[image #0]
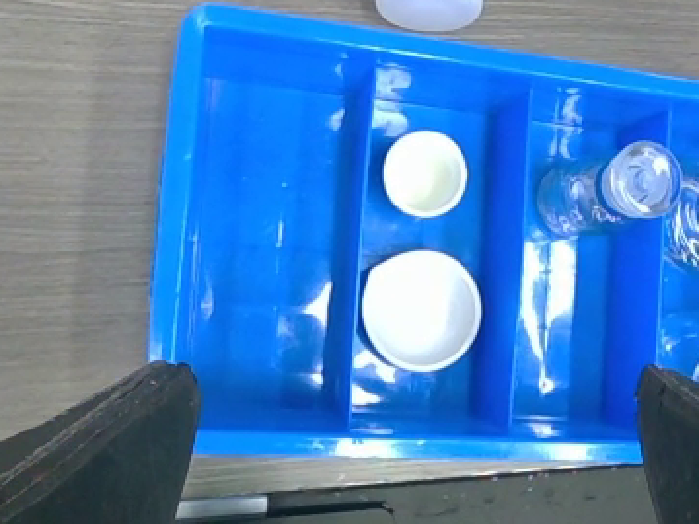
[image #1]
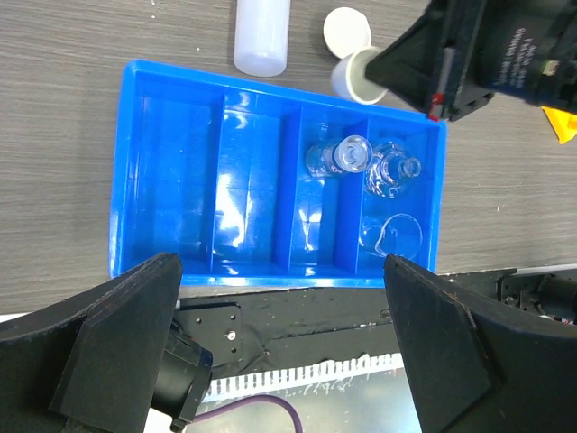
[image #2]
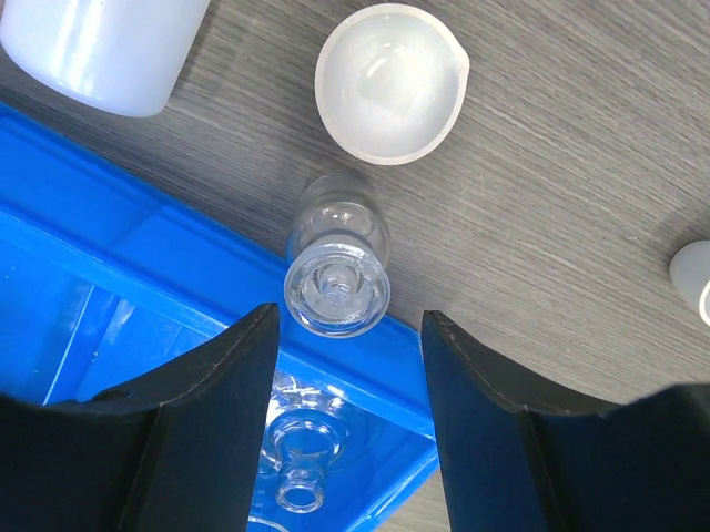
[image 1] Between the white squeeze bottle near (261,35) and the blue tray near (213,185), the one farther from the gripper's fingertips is the white squeeze bottle.
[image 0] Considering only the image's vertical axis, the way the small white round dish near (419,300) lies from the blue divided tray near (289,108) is down.
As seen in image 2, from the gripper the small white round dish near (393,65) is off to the right.
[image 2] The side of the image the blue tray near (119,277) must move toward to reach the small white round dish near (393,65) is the right.
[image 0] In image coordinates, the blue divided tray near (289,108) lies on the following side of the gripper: left.
